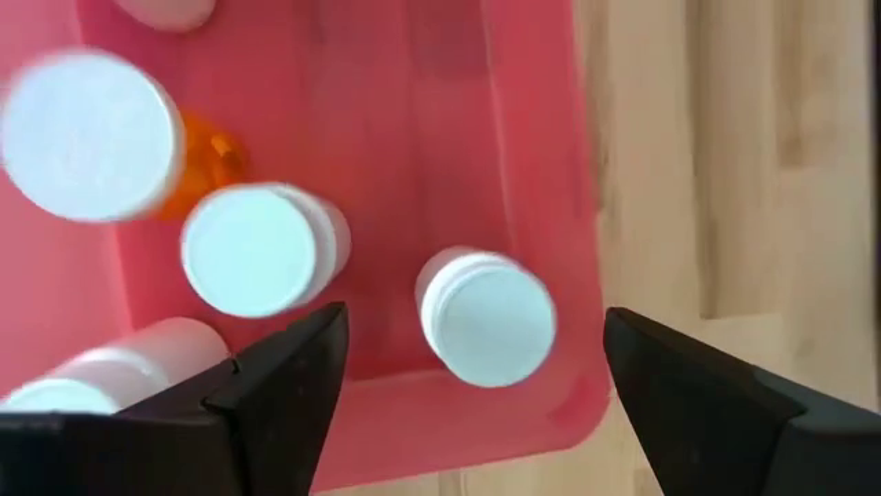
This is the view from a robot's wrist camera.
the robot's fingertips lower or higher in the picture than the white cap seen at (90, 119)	lower
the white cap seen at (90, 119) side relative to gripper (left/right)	left
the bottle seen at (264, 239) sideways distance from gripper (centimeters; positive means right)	-5.8
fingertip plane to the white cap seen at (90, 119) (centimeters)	2.6
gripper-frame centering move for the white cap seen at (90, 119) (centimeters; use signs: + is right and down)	[-10.4, -4.8]
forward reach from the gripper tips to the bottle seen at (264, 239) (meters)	0.017
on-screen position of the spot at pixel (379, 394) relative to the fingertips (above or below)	below
